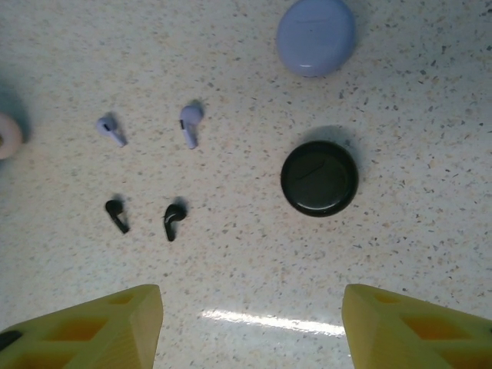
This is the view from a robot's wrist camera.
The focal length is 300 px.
lateral offset of the shut lavender case at (x=316, y=34) from the gripper fingers?
A: 4.0 cm to the left B: 4.0 cm to the right
-> B
lateral offset of the shut black case at (x=318, y=177) from the gripper fingers?
A: 4.2 cm to the right B: 4.2 cm to the left
-> A
For the hand to aim right at the shut lavender case at (x=316, y=34), up or down according to its camera?
A: down B: up
-> B
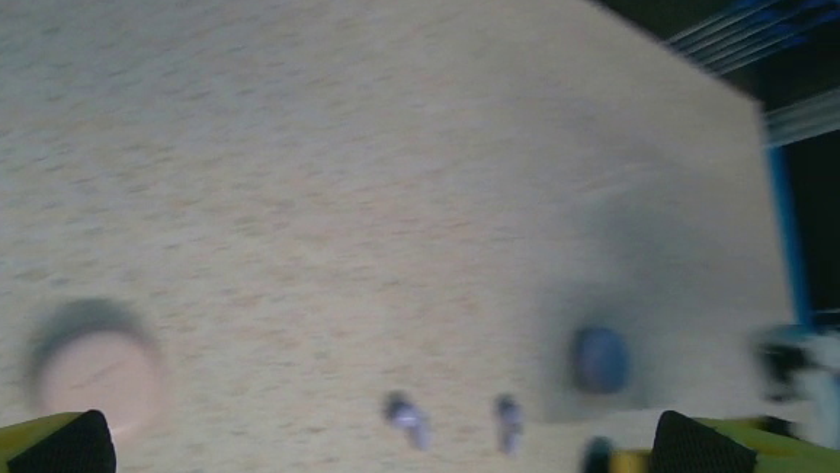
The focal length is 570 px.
lateral offset of the closed pink case at (x=101, y=374) from the gripper fingers?
A: 11.4 cm to the left B: 11.4 cm to the right
-> A
lateral offset of the closed blue-lavender case at (x=602, y=358) from the gripper fingers?
A: 16.1 cm to the left B: 16.1 cm to the right
-> B
